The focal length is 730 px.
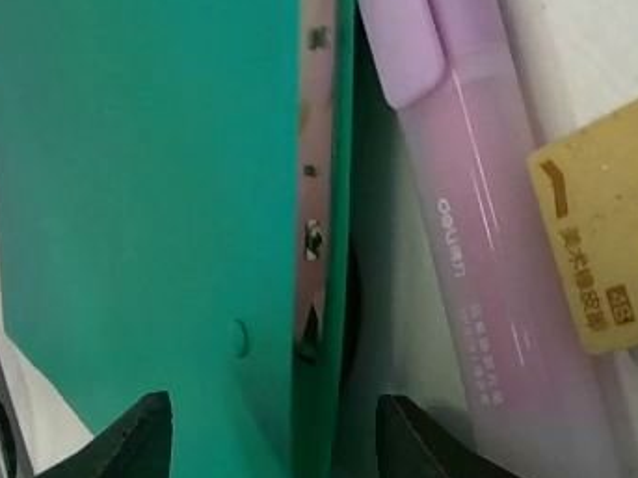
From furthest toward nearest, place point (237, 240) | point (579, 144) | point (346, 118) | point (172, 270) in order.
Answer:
point (172, 270), point (237, 240), point (346, 118), point (579, 144)

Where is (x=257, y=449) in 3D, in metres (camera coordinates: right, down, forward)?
(-0.013, 0.045, 0.154)

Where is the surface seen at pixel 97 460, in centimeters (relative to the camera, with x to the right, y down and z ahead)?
(-3.2, 3.2, 10.2)

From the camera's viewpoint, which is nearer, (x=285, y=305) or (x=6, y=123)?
(x=285, y=305)

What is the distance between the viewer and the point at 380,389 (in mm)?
159

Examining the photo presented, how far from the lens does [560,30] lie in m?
0.12

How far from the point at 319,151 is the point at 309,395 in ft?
0.15

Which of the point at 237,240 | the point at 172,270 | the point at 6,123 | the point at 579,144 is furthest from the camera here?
the point at 6,123

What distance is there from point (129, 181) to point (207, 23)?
6.4 centimetres

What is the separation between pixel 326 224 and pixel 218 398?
0.06 metres

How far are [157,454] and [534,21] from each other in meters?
0.10

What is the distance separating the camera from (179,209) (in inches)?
7.04

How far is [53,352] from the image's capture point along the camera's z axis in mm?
309

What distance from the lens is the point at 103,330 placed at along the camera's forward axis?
243 millimetres

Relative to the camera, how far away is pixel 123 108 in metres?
0.21

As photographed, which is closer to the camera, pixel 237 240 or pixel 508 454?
pixel 508 454

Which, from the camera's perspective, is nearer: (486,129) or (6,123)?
(486,129)

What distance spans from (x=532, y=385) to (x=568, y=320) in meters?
0.01

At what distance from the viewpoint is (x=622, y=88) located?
114 millimetres

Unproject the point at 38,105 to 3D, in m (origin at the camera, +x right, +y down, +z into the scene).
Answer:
(-0.109, -0.052, 0.283)

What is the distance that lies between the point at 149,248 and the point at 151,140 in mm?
29

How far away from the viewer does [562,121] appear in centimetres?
12.1

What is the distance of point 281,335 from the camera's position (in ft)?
0.47
